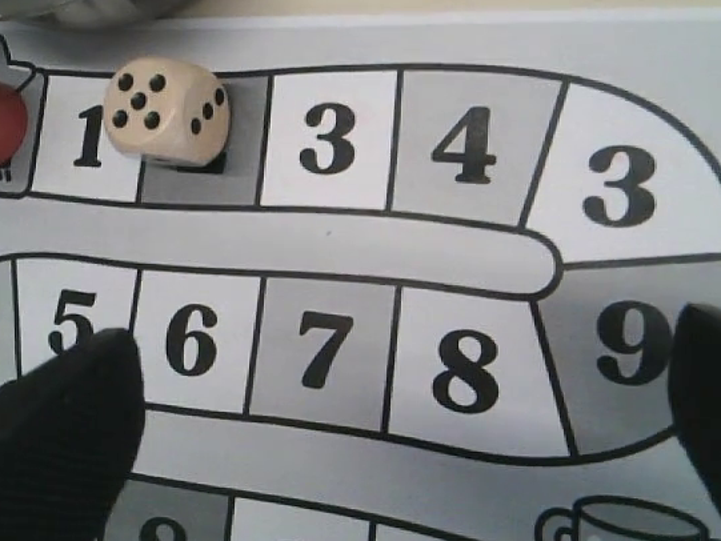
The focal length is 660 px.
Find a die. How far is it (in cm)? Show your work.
Location: (167, 113)
Opposite edges: (157, 159), (177, 60)
Size in the image = √((177 - 157)² + (159 - 60)²) = 101 px
Physical size ≈ 3.1 cm
Distance from the camera = focal length · physical size / size in the image = 660 · 3.1 / 101 = 20.3 cm
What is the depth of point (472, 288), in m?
0.190
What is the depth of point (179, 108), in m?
0.195
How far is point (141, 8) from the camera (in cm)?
21.3
